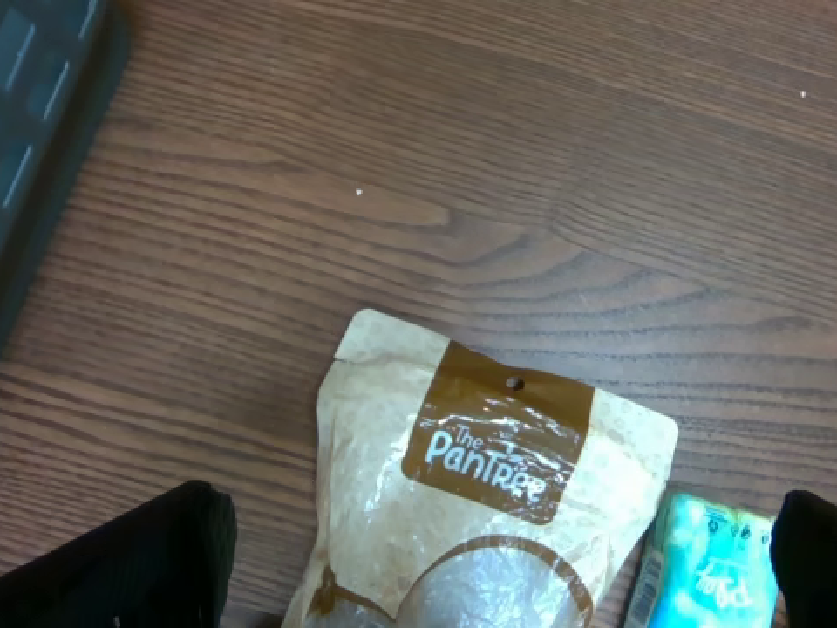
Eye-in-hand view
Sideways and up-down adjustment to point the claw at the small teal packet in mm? 86 millimeters right and 128 millimeters down in the tool frame.
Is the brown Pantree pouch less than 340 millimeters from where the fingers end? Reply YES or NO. YES.
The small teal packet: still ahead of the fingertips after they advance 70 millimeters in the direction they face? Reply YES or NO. YES.
